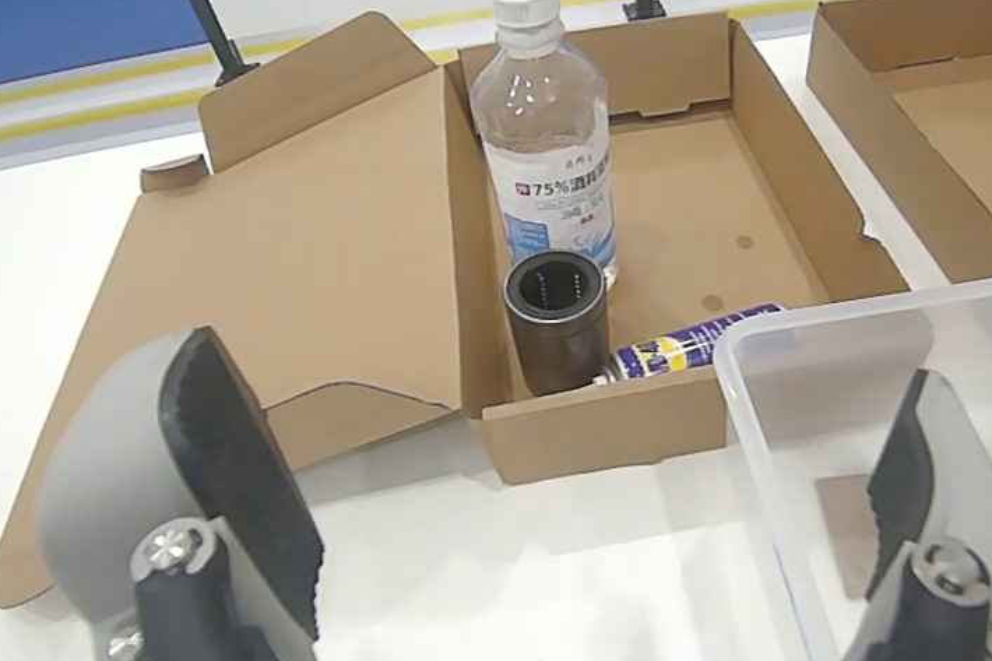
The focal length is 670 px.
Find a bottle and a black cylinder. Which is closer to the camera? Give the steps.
Bottle: at (542, 95), depth ≈ 30.9 cm
Black cylinder: at (555, 295), depth ≈ 35.0 cm
Compare the depths: 30.9 < 35.0
Closer: bottle
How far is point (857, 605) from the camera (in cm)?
29.0
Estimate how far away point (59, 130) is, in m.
2.23
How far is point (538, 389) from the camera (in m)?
0.36
